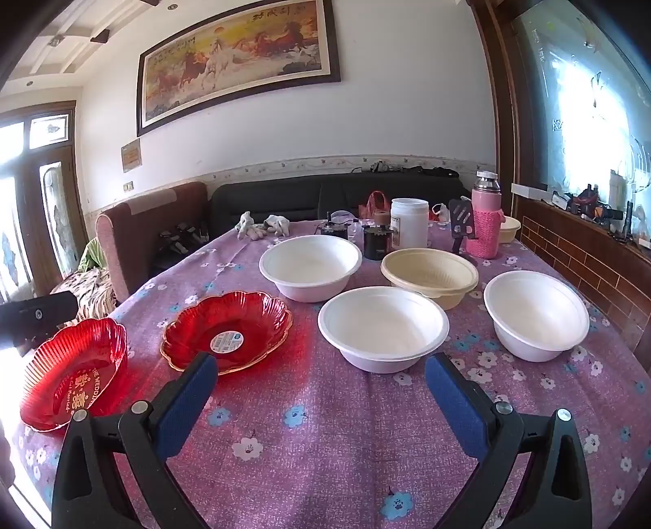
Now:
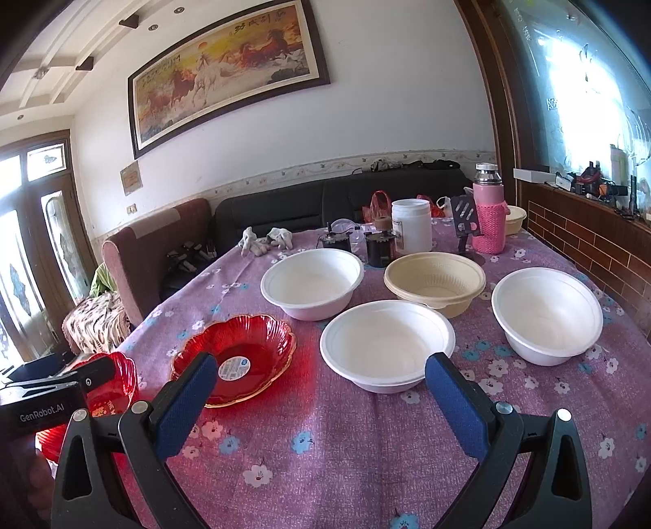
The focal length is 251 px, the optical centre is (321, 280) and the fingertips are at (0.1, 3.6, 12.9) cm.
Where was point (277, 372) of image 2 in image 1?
[272, 346]
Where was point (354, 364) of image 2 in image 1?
[349, 343]
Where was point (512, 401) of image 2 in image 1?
[500, 391]
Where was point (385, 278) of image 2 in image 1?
[382, 267]
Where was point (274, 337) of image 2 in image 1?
[270, 313]
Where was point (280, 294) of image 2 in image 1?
[278, 272]
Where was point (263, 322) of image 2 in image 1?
[259, 298]
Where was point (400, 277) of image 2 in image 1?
[396, 268]
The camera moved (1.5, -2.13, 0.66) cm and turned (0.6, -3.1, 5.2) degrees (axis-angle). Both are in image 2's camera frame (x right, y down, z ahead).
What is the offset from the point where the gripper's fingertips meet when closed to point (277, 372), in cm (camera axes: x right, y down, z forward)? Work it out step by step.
In image 1: (272, 346)
Lens distortion: too large to triangulate
Depth by eye ≈ 24.5 cm
Right of the camera ≈ -4.6 cm
Down from the camera ≈ 9.5 cm
Offset = (right, down, depth) − fingertips = (-4.6, 9.5, 24.5) − (0.1, 3.6, 12.9) = (-4.7, 5.9, 11.6) cm
Between the fingers? no
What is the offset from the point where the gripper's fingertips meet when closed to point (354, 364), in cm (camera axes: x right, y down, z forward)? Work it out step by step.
In image 1: (349, 343)
Lens distortion: too large to triangulate
Depth by eye ≈ 25.1 cm
Right of the camera ≈ 3.5 cm
Down from the camera ≈ 8.8 cm
Offset = (right, down, depth) − fingertips = (3.5, 8.8, 25.1) − (0.1, 3.6, 12.9) = (3.4, 5.2, 12.2) cm
Between the fingers? no
